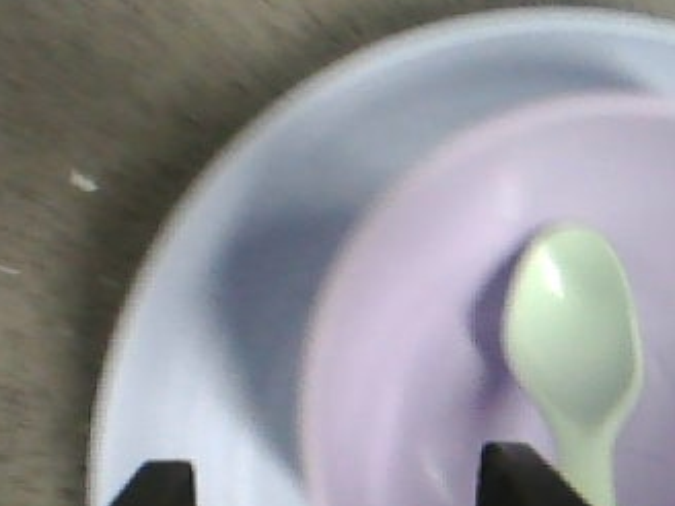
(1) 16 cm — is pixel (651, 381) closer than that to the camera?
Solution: Nope
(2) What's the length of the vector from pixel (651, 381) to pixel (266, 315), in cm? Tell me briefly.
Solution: Straight-line distance, pixel (651, 381) to pixel (266, 315): 9.8 cm.
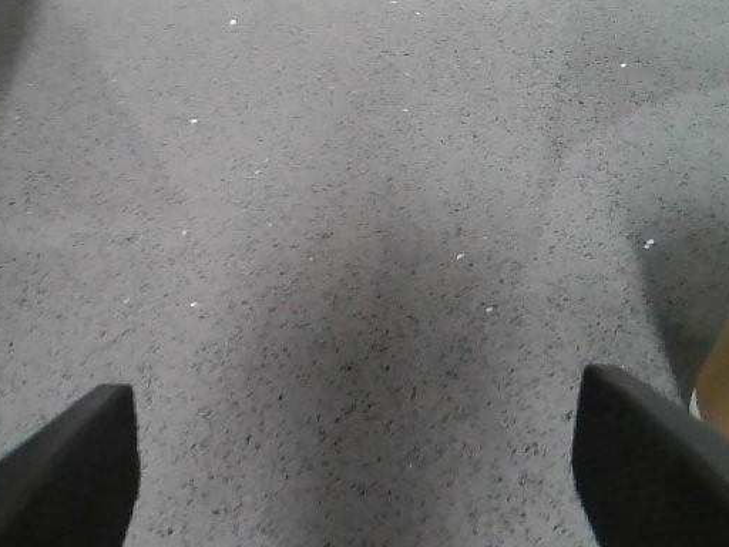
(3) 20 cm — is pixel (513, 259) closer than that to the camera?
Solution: Nope
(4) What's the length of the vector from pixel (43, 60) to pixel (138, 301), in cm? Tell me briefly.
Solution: Straight-line distance, pixel (43, 60) to pixel (138, 301): 24.3 cm.
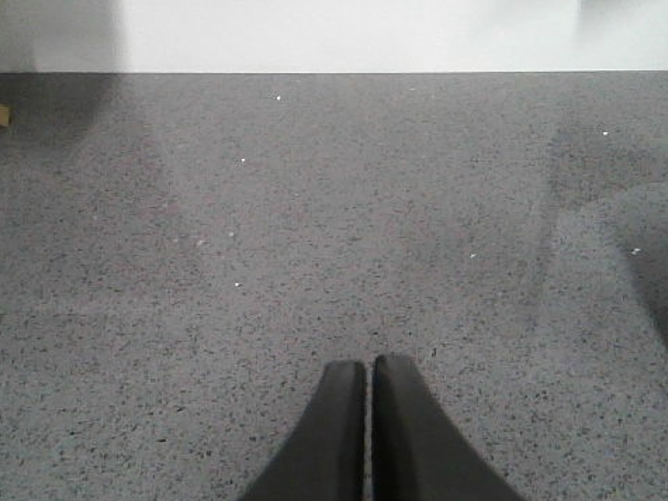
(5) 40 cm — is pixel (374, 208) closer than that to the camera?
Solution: Nope
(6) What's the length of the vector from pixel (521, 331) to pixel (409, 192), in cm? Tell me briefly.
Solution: Straight-line distance, pixel (521, 331) to pixel (409, 192): 15.6 cm.
